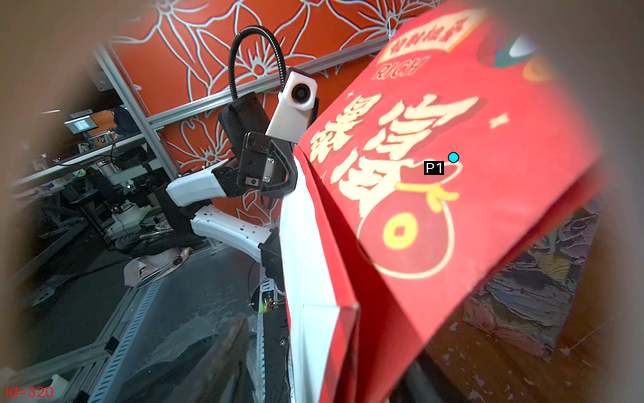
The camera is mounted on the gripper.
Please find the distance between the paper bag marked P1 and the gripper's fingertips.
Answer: 7.9 cm
